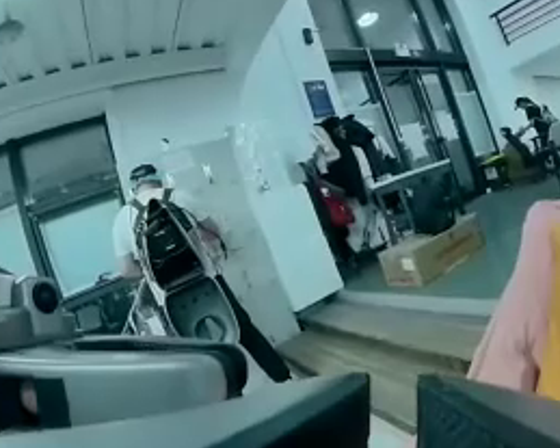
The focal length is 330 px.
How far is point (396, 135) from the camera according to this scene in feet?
13.69

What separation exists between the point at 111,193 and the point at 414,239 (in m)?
2.69

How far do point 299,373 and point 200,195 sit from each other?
149.3 centimetres

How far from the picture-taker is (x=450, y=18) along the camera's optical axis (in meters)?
4.71

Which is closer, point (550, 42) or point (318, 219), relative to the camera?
point (318, 219)

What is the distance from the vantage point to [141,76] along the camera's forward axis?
9.394 ft

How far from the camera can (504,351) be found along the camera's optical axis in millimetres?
453

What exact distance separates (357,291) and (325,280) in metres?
0.34

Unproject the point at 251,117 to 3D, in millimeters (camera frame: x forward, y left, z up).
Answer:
(3218, 302, 1022)

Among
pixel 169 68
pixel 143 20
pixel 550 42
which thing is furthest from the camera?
pixel 550 42

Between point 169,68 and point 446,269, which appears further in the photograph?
point 169,68

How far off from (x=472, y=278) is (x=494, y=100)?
14.486 ft

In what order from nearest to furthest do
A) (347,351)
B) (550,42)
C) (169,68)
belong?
(347,351) → (169,68) → (550,42)

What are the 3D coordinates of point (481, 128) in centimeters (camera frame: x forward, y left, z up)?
(466.7, -328.9, 166.9)

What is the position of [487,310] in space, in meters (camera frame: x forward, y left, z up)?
(1.355, -0.994, -0.443)

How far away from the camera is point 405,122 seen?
433.7cm

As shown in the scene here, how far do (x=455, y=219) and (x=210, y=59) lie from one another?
265.9 cm

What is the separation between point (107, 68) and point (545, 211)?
3.33 metres

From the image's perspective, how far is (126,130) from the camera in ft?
9.38

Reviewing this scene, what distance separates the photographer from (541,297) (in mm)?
437

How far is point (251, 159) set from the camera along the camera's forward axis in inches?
110.65

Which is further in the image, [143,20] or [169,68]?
[169,68]

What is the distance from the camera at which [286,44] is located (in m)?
3.47
